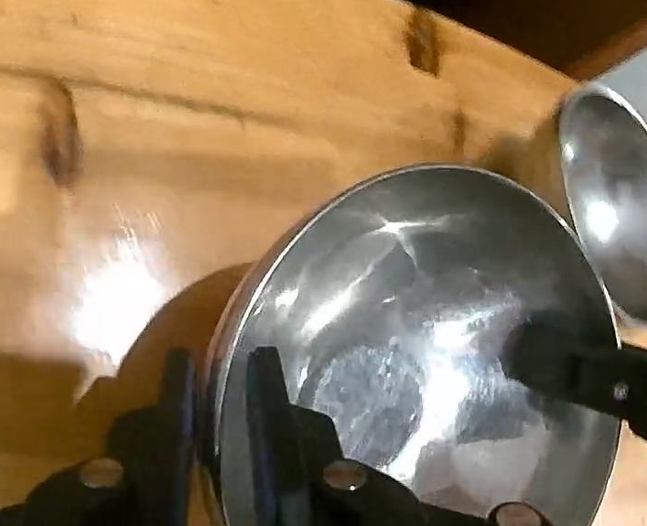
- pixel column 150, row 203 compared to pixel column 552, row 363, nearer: pixel column 552, row 363
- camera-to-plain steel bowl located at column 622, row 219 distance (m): 0.26
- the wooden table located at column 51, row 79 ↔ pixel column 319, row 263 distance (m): 0.12
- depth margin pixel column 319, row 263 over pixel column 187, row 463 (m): 0.06
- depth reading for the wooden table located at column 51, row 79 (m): 0.17
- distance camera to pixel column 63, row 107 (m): 0.17
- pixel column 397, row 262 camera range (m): 0.16
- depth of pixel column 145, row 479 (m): 0.08
